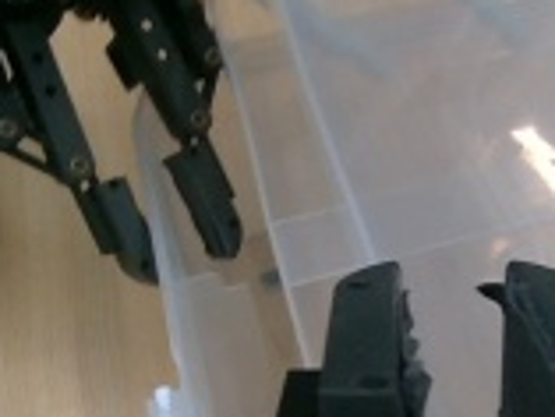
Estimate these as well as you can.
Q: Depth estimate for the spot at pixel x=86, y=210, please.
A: 25.6 cm.
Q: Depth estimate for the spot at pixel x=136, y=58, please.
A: 26.8 cm.
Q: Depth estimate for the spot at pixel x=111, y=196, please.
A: 25.5 cm.
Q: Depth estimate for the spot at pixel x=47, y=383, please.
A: 32.6 cm.
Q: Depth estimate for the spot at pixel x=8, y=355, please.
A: 33.6 cm.
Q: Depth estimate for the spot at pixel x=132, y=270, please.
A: 26.1 cm.
